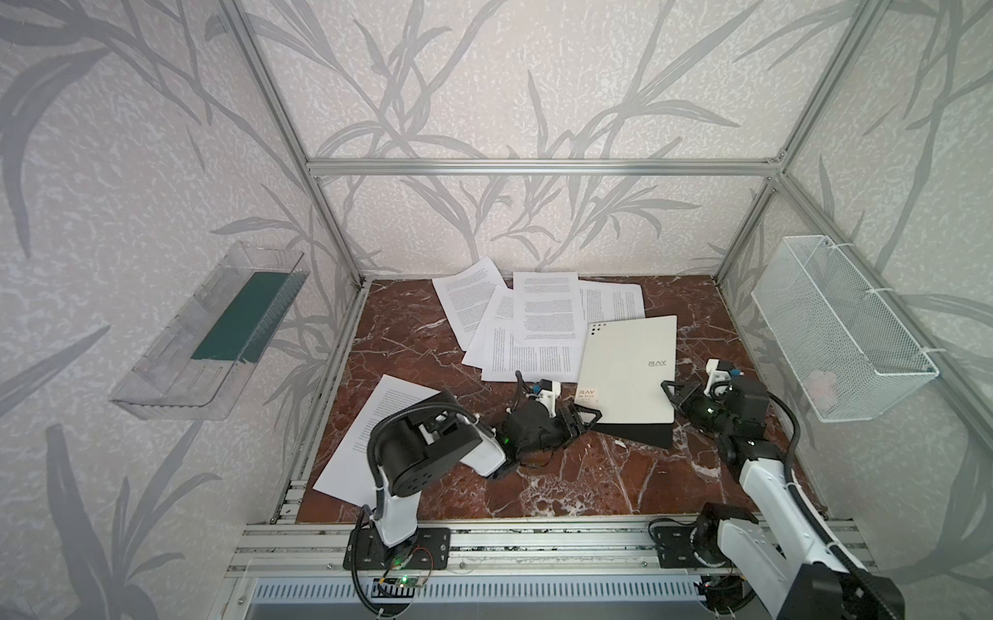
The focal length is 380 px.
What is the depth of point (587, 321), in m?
1.13
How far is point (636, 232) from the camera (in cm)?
115.9
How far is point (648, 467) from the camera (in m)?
0.86
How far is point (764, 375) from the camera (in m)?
1.07
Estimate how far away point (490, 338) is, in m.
1.09
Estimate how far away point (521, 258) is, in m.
1.23
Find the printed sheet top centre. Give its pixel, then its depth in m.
(545, 306), 1.163 m
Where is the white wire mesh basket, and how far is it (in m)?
(844, 358), 0.789 m
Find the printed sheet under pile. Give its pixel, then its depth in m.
(497, 306), 1.159 m
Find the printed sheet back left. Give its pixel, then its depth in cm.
(466, 289), 121.5 cm
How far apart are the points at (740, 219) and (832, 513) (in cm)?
77.1
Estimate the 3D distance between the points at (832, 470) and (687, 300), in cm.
54.3
